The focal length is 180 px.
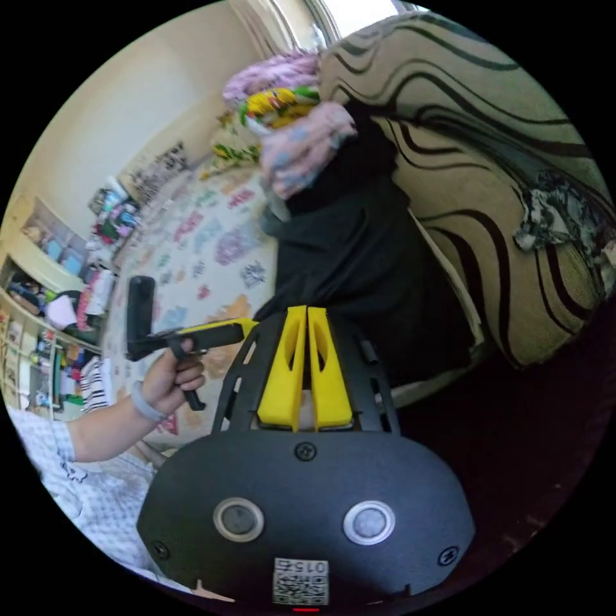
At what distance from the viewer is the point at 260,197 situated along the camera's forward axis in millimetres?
668

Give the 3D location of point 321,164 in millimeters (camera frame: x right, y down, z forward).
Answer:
(33, -385, 374)

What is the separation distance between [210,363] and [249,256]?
338 millimetres

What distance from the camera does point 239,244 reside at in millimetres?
579

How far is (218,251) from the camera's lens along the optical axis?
1.969ft

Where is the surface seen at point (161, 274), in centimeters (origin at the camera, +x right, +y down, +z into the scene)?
(-72.5, -19.6, 70.7)

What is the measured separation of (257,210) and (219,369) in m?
0.59

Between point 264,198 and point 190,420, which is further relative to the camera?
point 264,198

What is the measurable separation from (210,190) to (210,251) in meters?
0.67

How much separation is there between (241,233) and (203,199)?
644 mm

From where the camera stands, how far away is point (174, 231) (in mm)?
850

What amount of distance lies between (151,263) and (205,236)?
513 millimetres

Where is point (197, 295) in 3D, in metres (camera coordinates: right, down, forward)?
(-0.378, -0.064, 0.549)

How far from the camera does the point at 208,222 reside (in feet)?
2.37

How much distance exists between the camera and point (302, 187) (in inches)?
15.78

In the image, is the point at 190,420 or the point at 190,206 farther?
the point at 190,206

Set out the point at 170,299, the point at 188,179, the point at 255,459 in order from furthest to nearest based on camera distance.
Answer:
the point at 188,179 > the point at 170,299 > the point at 255,459

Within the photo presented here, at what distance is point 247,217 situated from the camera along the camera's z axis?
635mm

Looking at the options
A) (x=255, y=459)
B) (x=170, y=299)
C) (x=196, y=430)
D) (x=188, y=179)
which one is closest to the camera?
(x=255, y=459)

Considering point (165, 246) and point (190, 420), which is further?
point (165, 246)

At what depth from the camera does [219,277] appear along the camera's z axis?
21.46 inches

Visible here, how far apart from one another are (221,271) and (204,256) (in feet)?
0.53

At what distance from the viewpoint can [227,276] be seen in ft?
1.75
